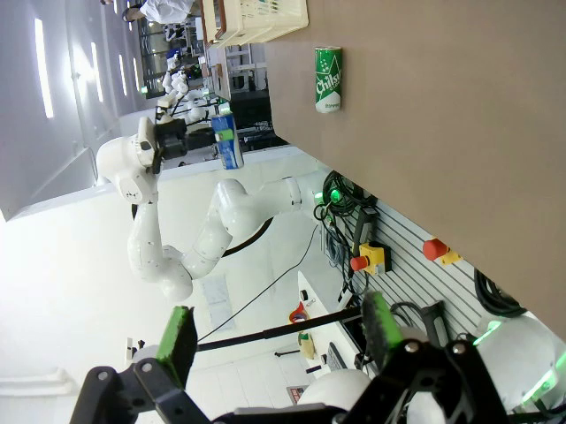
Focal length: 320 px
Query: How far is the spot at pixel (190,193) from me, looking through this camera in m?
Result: About 1.9 m
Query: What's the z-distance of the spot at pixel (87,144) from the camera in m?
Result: About 3.5 m
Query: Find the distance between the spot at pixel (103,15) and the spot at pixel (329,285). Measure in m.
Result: About 5.9 m
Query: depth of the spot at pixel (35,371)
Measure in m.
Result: About 2.0 m
